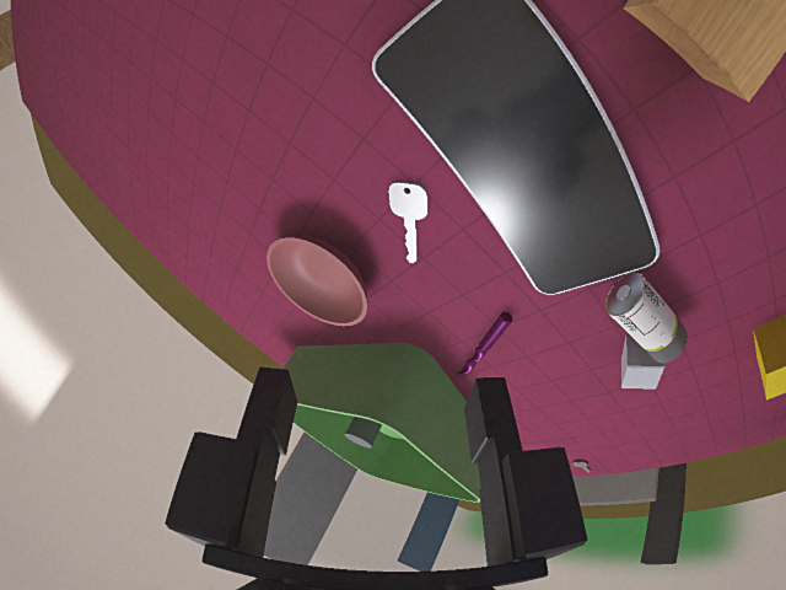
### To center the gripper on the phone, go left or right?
right

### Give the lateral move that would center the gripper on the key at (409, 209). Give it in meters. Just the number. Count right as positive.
0.012

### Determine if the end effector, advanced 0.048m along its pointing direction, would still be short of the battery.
nope

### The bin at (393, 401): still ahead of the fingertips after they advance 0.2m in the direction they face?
nope

